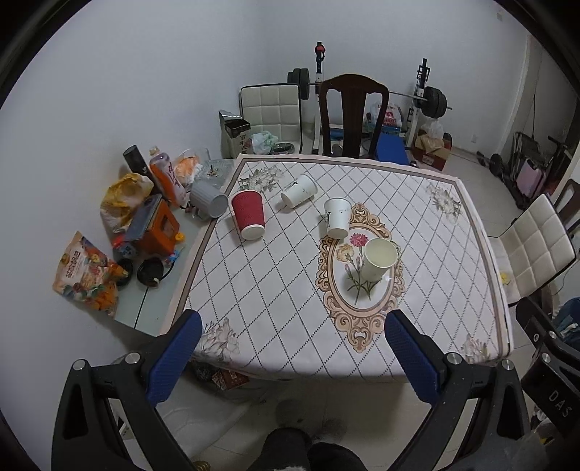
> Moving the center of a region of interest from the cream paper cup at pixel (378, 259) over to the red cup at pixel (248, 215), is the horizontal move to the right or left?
left
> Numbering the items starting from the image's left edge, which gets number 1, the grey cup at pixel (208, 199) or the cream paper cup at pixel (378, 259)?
the grey cup
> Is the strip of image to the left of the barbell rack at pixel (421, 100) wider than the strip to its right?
yes
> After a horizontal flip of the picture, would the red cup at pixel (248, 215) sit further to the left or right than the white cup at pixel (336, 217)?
right
